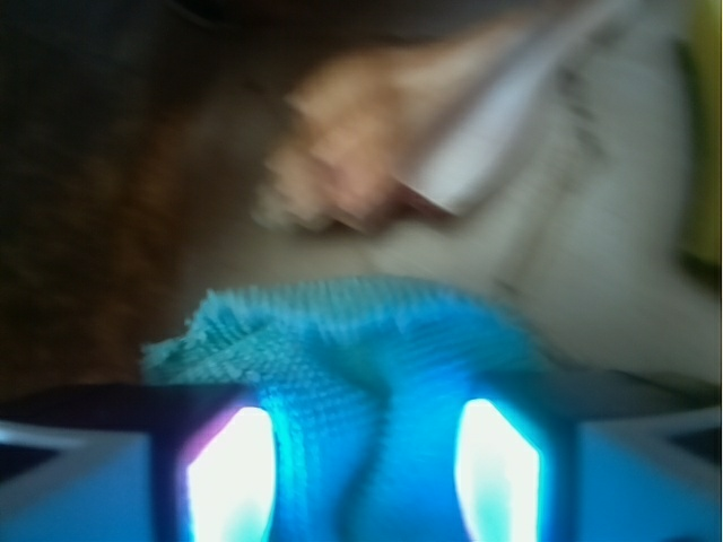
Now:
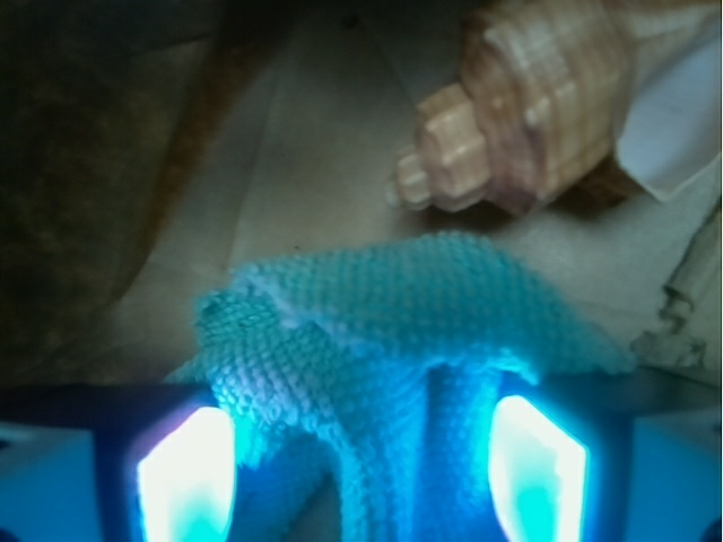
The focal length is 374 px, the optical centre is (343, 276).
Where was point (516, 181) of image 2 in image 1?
[342, 206]
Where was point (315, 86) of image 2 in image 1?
[230, 137]
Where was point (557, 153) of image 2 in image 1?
[361, 186]
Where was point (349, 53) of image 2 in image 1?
[253, 109]
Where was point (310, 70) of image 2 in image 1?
[225, 125]
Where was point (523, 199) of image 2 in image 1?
[351, 218]
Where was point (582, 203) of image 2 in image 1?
[428, 214]
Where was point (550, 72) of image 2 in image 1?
[346, 132]
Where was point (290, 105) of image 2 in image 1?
[213, 153]
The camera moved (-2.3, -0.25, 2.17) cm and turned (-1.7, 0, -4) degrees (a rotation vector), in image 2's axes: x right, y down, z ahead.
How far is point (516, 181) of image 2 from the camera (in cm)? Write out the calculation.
Same point in image 1: (342, 206)
Lens distortion: small
Without the rotation = (342, 206) rotated by (1.7, 0, 4) degrees = (347, 195)
Parallax in x = 347 - 516 = -169 px
Pixels from centre = 347 - 343 = 4 px
Depth = (focal length * move right - pixels from centre * move ahead) / parallax = (374 * (-2.3) - 4 * 2.17) / (-169) = (-860.2 - 8.68) / (-169) = -868.88 / (-169) = 5.1 cm
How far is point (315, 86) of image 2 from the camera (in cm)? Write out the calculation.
Same point in image 1: (230, 137)
Lens distortion: small
Without the rotation = (230, 137) rotated by (1.7, 0, 4) degrees = (239, 117)
Parallax in x = 239 - 315 = -76 px
Pixels from centre = 239 - 343 = -104 px
Depth = (focal length * move right - pixels from centre * move ahead) / parallax = (374 * (-2.3) - (-104) * 2.17) / (-76) = (-860.2 - (-225.68)) / (-76) = -634.52 / (-76) = 8.3 cm
